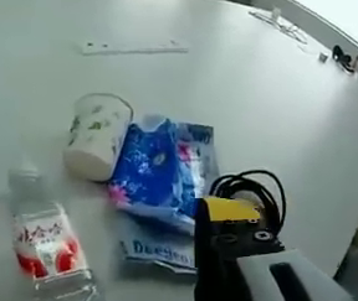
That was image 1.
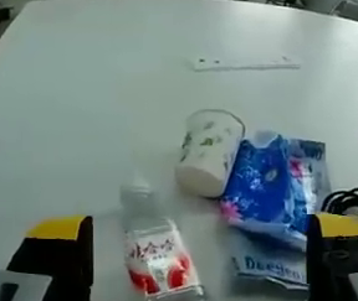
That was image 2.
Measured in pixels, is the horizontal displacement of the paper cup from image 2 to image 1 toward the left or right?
left
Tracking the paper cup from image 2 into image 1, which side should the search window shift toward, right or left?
left
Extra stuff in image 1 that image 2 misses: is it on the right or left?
right
